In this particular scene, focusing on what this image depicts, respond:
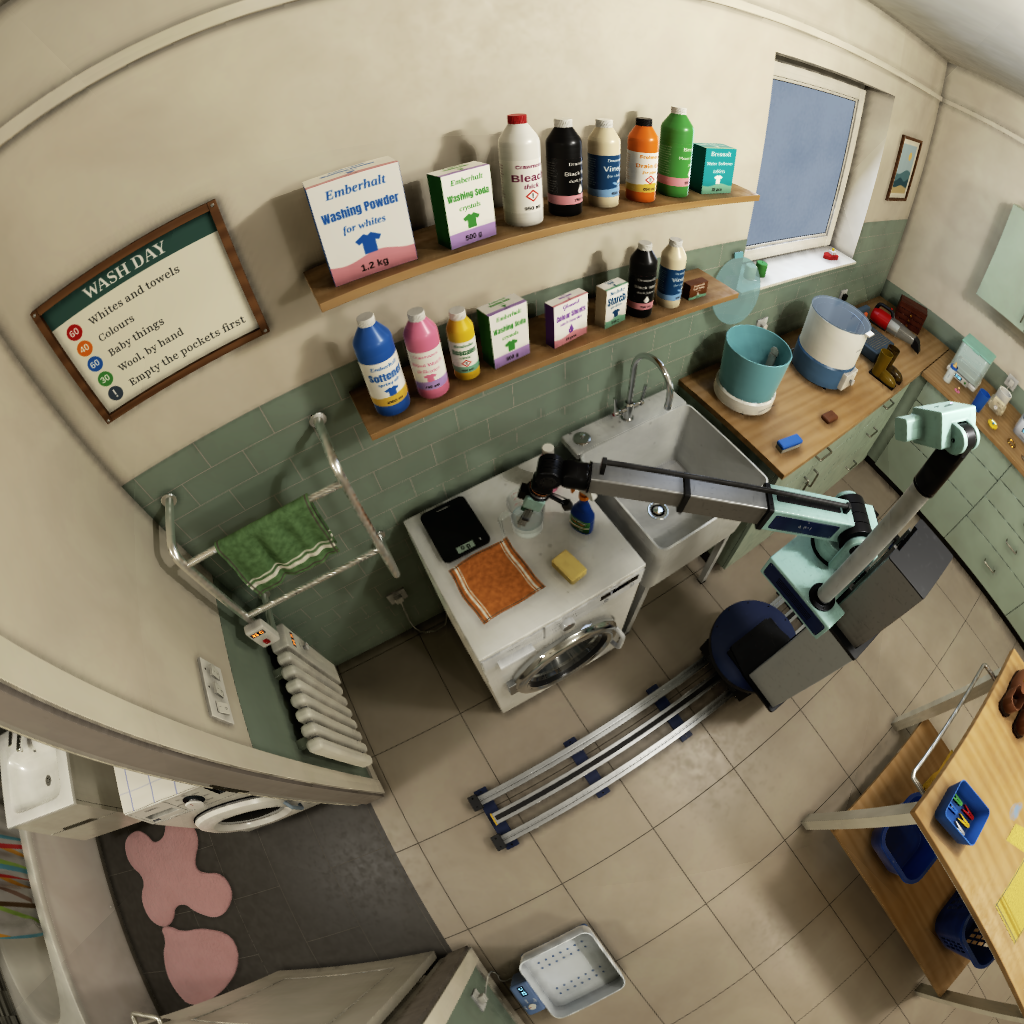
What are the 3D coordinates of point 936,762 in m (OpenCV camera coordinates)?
(1.990, 1.175, 1.404)

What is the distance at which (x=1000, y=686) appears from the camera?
99.9 cm

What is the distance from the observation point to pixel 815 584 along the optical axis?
1.189m

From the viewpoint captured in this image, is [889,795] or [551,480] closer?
[551,480]

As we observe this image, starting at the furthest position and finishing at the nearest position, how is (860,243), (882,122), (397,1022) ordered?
(860,243)
(882,122)
(397,1022)

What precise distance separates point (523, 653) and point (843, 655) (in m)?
1.016

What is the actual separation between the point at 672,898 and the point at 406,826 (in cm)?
118.9

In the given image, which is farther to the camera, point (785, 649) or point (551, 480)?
point (785, 649)

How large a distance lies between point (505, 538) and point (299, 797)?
111.2 cm

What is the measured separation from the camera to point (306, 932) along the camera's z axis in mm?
1429

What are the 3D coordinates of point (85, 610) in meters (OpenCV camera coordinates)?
(-0.802, 0.185, 0.640)

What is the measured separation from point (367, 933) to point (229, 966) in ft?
2.701

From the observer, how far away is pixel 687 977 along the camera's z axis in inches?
48.84

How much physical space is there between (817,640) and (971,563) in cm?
203.1

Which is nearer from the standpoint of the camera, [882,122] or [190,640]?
[190,640]

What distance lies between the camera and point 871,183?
1539 mm

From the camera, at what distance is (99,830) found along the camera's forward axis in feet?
4.269

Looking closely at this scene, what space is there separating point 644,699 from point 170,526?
192.4 cm

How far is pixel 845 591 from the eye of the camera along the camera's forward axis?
1188 millimetres

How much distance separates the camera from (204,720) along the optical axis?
0.887m

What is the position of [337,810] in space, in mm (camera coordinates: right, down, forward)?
(-789, 1350, 1787)

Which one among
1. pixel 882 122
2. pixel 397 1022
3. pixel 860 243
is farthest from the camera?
pixel 860 243

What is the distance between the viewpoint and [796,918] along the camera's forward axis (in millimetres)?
1308
